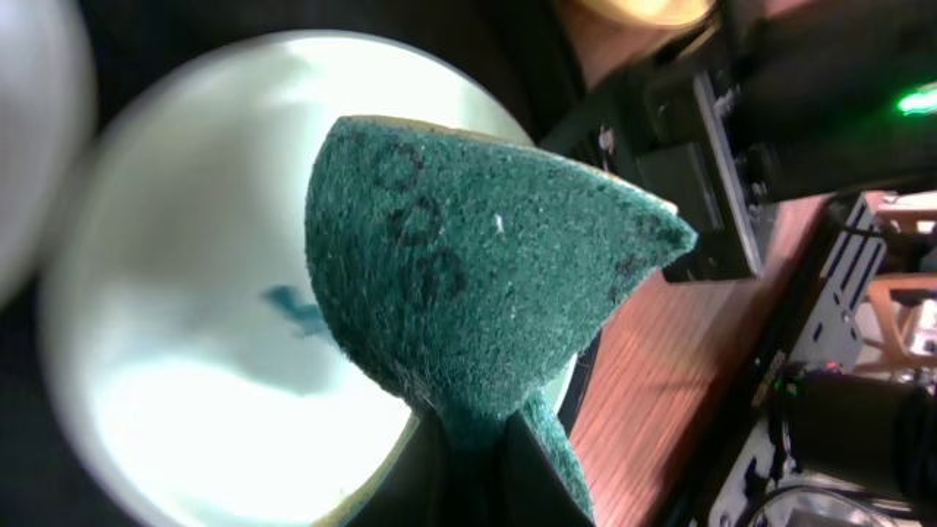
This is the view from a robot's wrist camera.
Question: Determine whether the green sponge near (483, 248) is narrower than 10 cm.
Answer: Yes

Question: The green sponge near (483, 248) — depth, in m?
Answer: 0.082 m

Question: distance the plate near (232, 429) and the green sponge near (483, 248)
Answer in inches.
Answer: 4.9 in

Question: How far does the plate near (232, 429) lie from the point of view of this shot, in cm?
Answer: 15.6 cm

